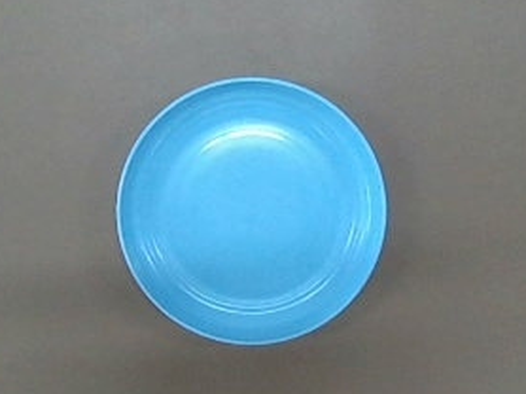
The breadth of the blue plate is about 195 mm.
The scene depth at the blue plate is 555 mm.
